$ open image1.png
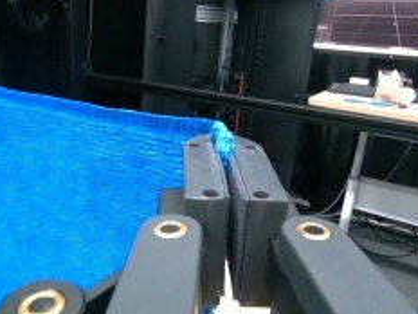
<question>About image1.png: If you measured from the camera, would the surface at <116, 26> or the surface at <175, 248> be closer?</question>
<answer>surface at <175, 248></answer>
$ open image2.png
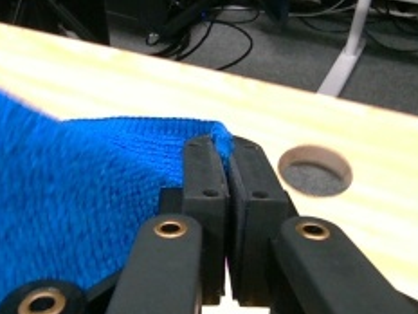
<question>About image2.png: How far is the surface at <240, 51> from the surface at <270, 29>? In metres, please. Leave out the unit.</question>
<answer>0.22</answer>
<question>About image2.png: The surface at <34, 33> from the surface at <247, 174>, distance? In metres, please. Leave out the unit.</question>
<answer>0.42</answer>
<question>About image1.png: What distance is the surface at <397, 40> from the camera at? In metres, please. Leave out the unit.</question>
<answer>1.44</answer>
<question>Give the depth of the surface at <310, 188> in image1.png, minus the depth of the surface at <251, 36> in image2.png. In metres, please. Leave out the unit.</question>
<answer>0.47</answer>
